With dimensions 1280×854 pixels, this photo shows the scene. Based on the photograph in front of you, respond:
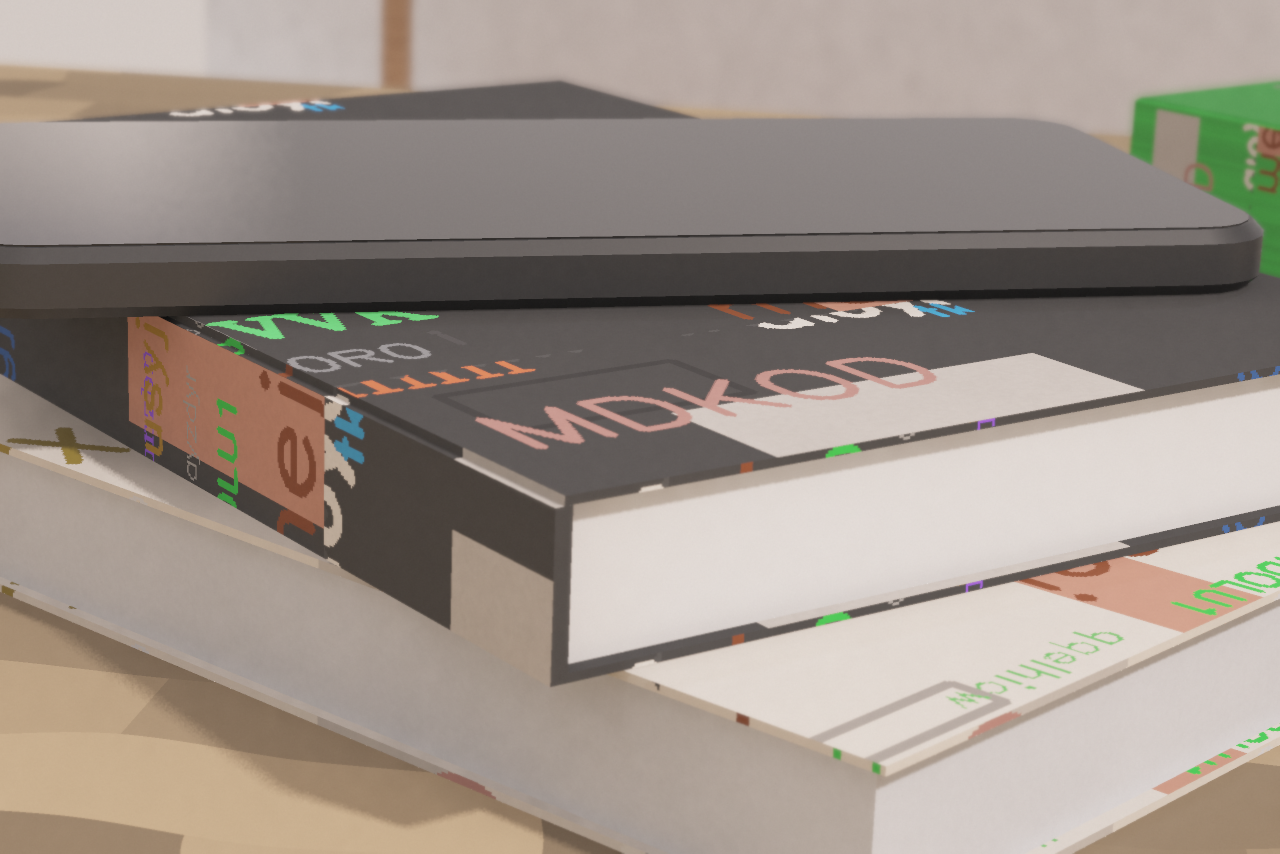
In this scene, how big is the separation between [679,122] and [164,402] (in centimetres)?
10.4

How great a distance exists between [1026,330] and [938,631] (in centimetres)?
5.5

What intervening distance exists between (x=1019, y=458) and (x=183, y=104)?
1.276 ft

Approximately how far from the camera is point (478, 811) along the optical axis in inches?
11.12

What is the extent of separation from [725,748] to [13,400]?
0.124 m

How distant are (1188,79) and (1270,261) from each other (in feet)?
12.061

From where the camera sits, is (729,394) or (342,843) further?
(729,394)

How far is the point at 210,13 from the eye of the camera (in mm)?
5620

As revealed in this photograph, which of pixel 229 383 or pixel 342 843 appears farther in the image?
pixel 229 383

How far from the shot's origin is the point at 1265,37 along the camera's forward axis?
4.003 meters

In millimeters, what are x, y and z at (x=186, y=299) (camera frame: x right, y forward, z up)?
(-50, 315, 14)

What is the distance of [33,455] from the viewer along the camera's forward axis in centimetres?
32.8

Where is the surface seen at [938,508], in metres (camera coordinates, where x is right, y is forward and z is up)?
(0.030, 0.292, -0.008)

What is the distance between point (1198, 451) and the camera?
313 millimetres

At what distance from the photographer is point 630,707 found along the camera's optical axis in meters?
0.272

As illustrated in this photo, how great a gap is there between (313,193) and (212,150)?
29 mm

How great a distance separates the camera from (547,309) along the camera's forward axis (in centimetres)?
32.7

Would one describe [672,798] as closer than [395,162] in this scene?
Yes

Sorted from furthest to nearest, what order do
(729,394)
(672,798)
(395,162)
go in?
(395,162)
(729,394)
(672,798)

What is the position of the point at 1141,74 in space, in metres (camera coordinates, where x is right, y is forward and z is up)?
(0.730, 4.155, 0.513)

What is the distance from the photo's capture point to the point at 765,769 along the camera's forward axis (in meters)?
0.262

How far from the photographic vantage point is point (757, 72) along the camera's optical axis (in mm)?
4665

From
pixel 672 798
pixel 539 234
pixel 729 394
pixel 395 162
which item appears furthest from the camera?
pixel 395 162
